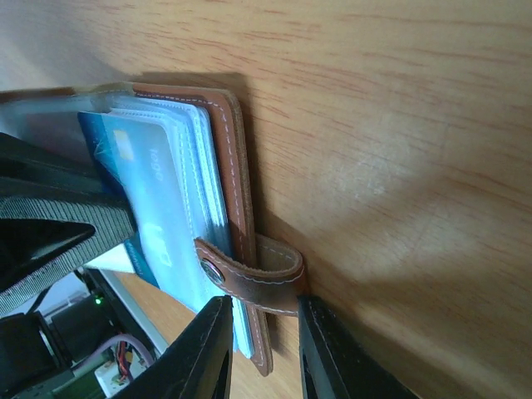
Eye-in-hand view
**Question:** Left/right offset of the card holder at column 233, row 158 with respect to the end effector (centimeters)? Positive means right.
**Answer:** -0.8

**Question:** In the gripper frame, how far must I translate up or down so I'm aligned with the card holder at column 233, row 158 (centimeters)? Use signs: + is down.
**Answer:** -4.5

**Question:** How far is it, along the gripper's heading, from the fingertips to the card holder at column 233, row 158 (centimeters)?
**Answer:** 0.8

